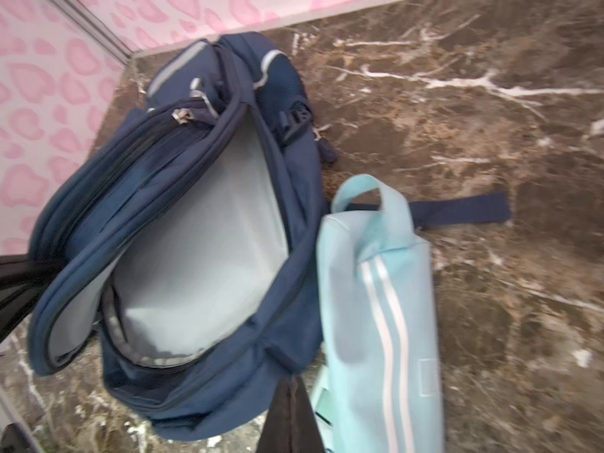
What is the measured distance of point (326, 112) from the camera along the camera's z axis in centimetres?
33.2

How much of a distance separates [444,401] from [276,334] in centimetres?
14.5

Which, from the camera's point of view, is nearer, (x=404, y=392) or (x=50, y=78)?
(x=404, y=392)

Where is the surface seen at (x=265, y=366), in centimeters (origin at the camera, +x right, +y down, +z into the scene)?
(-3.1, 10.9, 21.0)

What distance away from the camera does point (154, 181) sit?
16.3 centimetres

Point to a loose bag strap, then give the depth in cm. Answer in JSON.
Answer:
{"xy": [458, 208], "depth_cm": 24.5}

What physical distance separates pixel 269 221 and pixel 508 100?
25.4 cm

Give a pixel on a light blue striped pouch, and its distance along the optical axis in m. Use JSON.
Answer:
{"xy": [379, 293], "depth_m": 0.204}

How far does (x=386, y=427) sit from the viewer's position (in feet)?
0.600

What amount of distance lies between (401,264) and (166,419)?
248 millimetres

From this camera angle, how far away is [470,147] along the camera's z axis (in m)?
0.256

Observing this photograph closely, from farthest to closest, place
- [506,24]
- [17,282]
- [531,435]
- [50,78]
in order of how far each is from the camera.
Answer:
[50,78] → [506,24] → [531,435] → [17,282]

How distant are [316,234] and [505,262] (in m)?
0.159

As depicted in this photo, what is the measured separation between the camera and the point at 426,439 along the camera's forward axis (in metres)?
0.185

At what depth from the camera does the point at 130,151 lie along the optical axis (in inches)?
6.36

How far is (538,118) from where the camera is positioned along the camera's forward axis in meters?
0.241

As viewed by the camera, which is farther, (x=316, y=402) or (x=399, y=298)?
(x=316, y=402)

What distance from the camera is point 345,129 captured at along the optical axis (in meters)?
0.314

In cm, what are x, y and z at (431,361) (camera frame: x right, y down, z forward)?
(9.7, 9.6, 19.7)
